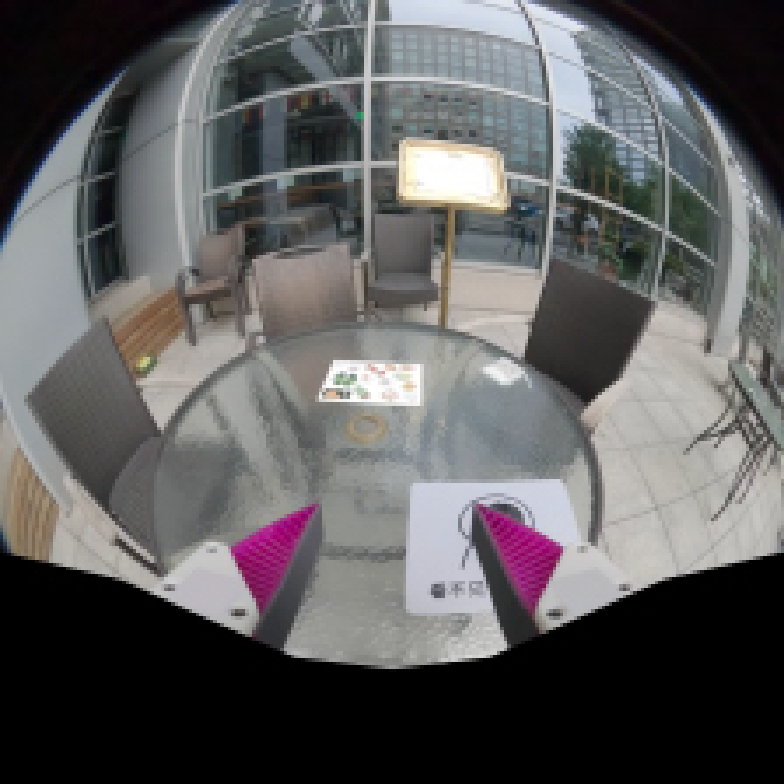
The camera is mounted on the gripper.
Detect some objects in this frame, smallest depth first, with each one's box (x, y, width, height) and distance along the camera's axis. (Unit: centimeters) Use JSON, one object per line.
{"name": "colorful sticker sheet", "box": [318, 360, 106, 46], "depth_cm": 67.8}
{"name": "gold sign stand", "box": [399, 140, 112, 189], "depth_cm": 93.8}
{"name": "gray wicker chair", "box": [525, 259, 129, 175], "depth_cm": 105.4}
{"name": "gray wicker chair", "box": [245, 245, 115, 105], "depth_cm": 139.9}
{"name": "wooden bench", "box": [112, 287, 74, 84], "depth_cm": 221.9}
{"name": "gray wicker chair", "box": [368, 214, 70, 94], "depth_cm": 235.8}
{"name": "gray wicker chair", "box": [175, 228, 73, 118], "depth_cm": 253.1}

